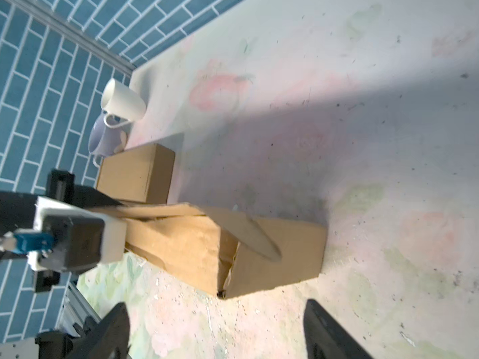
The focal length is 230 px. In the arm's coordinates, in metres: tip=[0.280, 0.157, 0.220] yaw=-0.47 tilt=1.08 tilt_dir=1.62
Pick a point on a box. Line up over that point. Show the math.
Box: at (134, 178)
Spot straight below the gripper: (347, 297)
Offset right in the picture ≈ -0.363 m
Offset up in the picture ≈ 0.218 m
Picture right, in the arm's axes = (cos(yaw), sin(yaw)) = (cos(-0.47), sin(-0.47)) = (0.892, -0.453)
Picture up, in the arm's axes = (-sin(yaw), cos(yaw)) = (0.453, 0.892)
Move = offset right * picture right + offset up * picture up = -0.363 * (0.892, -0.453) + 0.218 * (0.453, 0.892) = (-0.225, 0.359) m
Goal = tip + move = (0.280, 0.157) + (-0.225, 0.359) = (0.055, 0.516) m
Length of the move = sqrt((-0.225)^2 + 0.359^2) = 0.424 m
Lined up already (within 0.02 m)? 0.424 >= 0.02, so no
